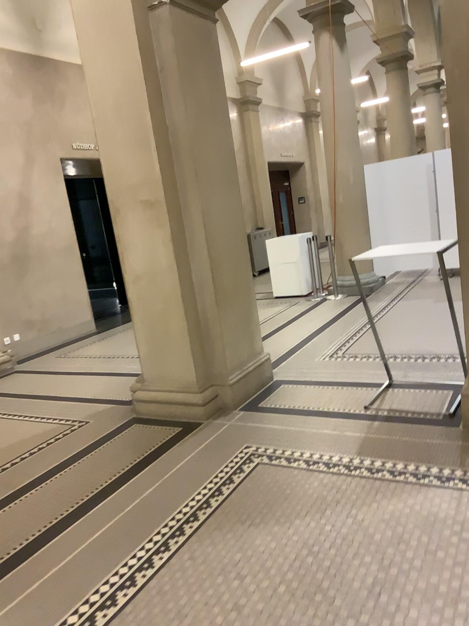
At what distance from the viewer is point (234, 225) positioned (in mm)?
4285

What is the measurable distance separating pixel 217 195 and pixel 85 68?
4.49ft

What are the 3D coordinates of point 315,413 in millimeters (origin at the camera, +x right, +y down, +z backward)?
(607, 795, -3881)

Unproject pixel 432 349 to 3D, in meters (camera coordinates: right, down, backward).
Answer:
(1.86, 0.41, -4.88)

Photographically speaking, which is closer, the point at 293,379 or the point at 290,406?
the point at 290,406

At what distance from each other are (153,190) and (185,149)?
1.29 feet

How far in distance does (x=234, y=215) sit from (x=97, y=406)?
208 centimetres

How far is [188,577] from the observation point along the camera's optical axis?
2.29 meters

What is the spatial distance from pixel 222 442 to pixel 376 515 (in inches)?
52.0

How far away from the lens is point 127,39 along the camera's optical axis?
362 centimetres

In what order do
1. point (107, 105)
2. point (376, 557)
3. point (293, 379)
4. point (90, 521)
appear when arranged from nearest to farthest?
point (376, 557), point (90, 521), point (107, 105), point (293, 379)

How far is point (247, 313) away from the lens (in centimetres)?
443

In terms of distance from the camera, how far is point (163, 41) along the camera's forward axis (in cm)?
370

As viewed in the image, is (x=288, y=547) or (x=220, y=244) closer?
(x=288, y=547)

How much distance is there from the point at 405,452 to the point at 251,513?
105cm

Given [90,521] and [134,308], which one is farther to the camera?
[134,308]

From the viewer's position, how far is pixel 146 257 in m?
3.96

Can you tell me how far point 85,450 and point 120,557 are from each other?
1418mm

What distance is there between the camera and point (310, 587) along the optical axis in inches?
83.7

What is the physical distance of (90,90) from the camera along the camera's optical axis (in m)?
3.99

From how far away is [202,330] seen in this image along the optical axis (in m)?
4.09

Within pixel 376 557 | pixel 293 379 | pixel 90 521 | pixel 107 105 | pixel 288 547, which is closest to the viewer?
pixel 376 557

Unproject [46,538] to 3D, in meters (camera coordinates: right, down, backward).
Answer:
(-0.99, 1.23, -2.77)
